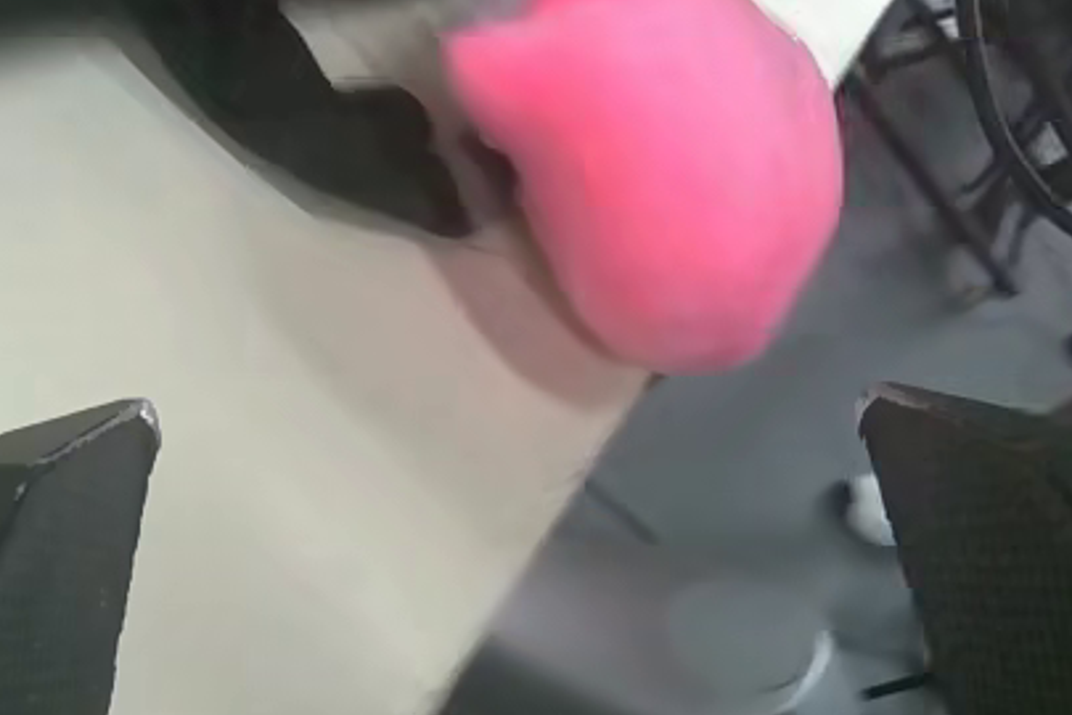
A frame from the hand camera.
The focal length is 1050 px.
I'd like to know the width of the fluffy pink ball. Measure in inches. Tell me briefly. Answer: Around 3.0 in, I'd say.
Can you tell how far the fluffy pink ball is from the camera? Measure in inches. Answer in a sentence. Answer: It's about 7.3 in away.
